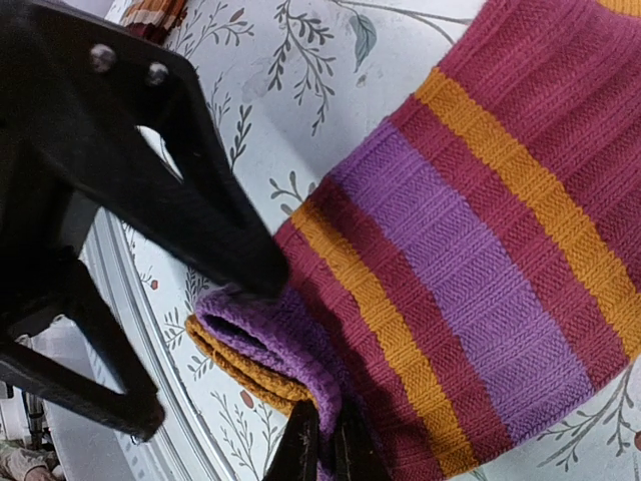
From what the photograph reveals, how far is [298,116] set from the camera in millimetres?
121

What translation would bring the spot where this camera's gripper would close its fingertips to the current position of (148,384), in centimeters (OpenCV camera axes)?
(-6.0, -0.3, 0.5)

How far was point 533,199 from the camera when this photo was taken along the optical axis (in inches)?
2.49

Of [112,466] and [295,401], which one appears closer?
[295,401]

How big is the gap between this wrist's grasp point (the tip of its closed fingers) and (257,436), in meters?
0.047

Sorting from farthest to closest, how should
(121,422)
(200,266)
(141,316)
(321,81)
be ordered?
1. (141,316)
2. (321,81)
3. (121,422)
4. (200,266)

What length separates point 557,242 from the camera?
6.0 centimetres

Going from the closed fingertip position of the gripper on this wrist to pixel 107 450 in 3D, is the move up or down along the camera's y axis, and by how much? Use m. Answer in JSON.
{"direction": "down", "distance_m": 0.133}

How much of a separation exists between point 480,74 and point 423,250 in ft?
0.146

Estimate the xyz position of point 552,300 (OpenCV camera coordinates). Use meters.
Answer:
(0.049, 0.013, 0.060)

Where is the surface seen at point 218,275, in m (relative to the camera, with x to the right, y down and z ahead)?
(-0.019, 0.007, 0.062)

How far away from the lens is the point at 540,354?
0.061 meters

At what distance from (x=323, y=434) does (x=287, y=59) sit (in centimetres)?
13.5

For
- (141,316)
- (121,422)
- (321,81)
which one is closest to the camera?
(121,422)

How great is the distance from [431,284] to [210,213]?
51 millimetres

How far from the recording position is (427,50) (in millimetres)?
94

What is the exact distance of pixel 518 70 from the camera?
62mm

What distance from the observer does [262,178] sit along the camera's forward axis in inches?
5.06

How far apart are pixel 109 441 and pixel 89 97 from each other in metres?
0.290

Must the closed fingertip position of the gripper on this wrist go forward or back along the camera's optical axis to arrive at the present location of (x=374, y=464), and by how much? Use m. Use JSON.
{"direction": "back", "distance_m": 0.034}

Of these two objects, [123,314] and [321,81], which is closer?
[321,81]

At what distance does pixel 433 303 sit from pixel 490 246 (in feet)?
0.062

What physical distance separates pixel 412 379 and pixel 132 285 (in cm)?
17.8

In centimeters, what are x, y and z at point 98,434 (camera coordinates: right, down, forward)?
(-20.4, 17.9, 23.0)

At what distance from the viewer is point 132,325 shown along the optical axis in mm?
186

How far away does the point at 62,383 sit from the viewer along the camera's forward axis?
0.075m

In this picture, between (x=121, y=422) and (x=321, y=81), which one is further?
(x=321, y=81)
